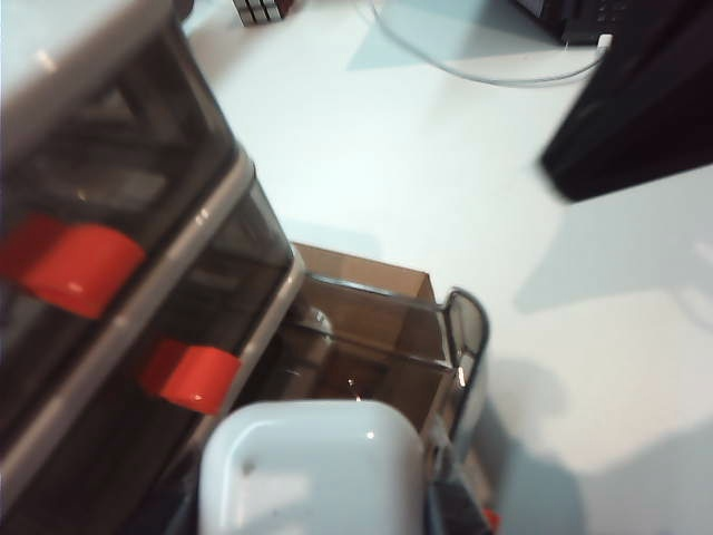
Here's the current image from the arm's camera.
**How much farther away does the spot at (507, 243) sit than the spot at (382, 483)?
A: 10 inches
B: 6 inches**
A: 10 inches

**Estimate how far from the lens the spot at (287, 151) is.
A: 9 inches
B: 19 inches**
B: 19 inches

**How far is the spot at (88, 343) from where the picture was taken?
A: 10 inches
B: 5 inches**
B: 5 inches

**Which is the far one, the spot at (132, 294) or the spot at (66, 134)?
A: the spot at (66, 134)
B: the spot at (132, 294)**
B: the spot at (132, 294)

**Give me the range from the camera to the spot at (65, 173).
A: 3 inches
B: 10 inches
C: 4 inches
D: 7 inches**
C: 4 inches

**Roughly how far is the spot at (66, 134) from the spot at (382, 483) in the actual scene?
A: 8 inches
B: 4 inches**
B: 4 inches

